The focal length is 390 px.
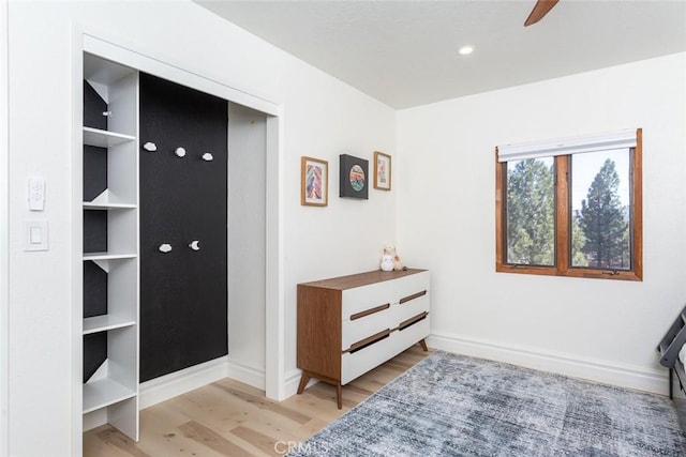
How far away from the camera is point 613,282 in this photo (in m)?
3.04

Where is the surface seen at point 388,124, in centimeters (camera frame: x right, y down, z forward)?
(47, -108, 403)

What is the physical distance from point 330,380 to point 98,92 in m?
2.32

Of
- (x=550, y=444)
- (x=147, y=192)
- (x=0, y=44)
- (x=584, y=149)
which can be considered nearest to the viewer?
(x=0, y=44)

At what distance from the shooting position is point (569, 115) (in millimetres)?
3221

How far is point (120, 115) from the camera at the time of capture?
7.23 feet

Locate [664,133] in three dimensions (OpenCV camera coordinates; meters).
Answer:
(2.36, -0.70, 2.86)

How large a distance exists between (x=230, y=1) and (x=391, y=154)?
2.28 metres

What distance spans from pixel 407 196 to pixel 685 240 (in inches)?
88.2

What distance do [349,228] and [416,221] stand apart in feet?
2.98

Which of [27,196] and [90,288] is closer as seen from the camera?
[27,196]

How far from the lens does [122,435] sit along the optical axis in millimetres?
2238

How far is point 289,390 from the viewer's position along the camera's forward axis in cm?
281

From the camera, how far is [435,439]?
7.27 feet

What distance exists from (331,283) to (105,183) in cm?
162

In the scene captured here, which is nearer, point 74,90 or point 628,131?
point 74,90

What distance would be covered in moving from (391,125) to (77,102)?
9.63ft

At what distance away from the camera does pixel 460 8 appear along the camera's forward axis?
7.29ft

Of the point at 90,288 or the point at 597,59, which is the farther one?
the point at 597,59

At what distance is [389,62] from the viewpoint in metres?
2.96

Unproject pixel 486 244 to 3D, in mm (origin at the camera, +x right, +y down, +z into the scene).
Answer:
(1330, 149, 3619)

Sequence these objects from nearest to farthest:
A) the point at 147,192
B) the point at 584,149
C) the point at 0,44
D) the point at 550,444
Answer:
the point at 0,44
the point at 550,444
the point at 147,192
the point at 584,149

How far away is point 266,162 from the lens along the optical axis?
2889 mm
